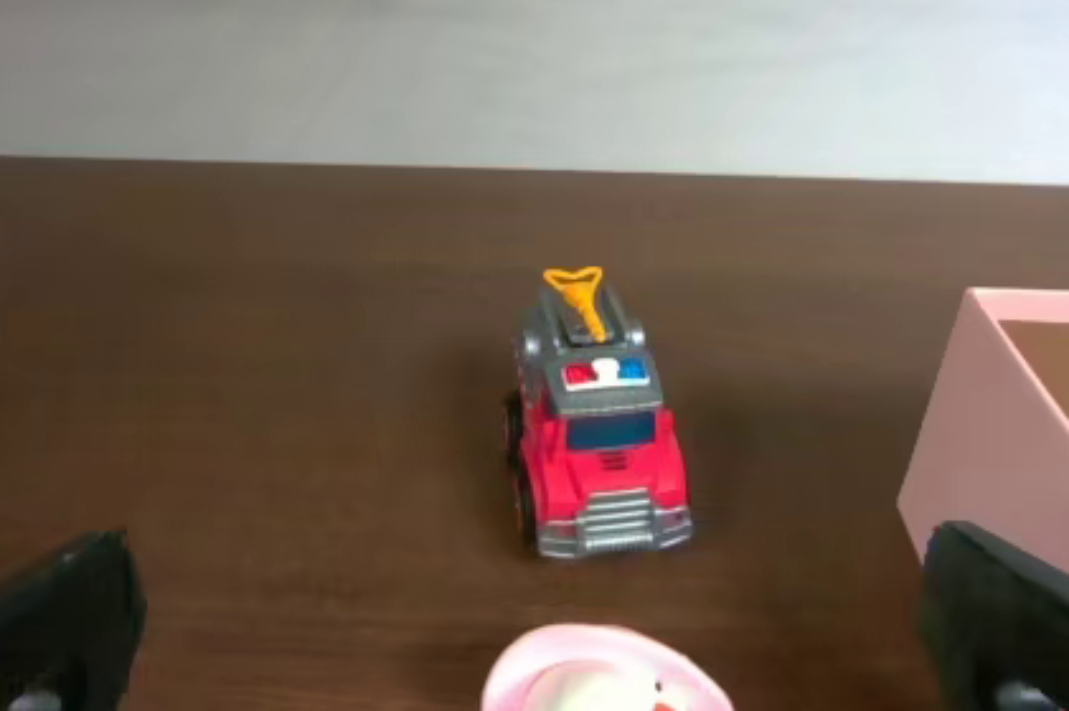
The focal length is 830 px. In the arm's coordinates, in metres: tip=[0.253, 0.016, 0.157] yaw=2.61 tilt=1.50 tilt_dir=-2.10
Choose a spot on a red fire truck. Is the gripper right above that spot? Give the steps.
Red fire truck: at (592, 445)
Going straight down, the gripper lands: below the image
Gap right in the image ≈ 0.022 m
Gap up in the image ≈ 0.162 m
Image right, in the arm's axes = (cos(yaw), sin(yaw)) = (cos(2.61), sin(2.61)) = (-0.862, 0.507)
Image up, in the arm's axes = (-sin(yaw), cos(yaw)) = (-0.507, -0.862)
Move = gap right × image right + gap up × image up = 0.022 × (-0.862, 0.507) + 0.162 × (-0.507, -0.862) = (-0.101, -0.128) m
Target = tip + move = (0.253, 0.016) + (-0.101, -0.128) = (0.152, -0.112) m
Distance to move = √((-0.101)² + (-0.128)²) = 0.163 m
Lined up (within 0.02 m)? 0.163 ≥ 0.02, so no
